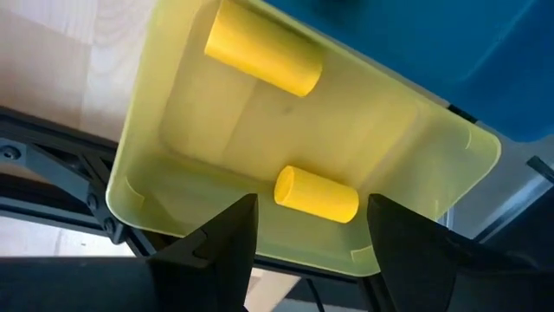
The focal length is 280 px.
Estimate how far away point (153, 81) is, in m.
0.132
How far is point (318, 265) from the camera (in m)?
0.192
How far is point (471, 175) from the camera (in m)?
0.169
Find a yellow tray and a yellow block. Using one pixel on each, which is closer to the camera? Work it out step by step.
Yellow tray: pixel (220, 128), depth ≈ 19.7 cm
Yellow block: pixel (251, 42), depth ≈ 14.1 cm
Compare the depths: 14.1 < 19.7
Answer: yellow block
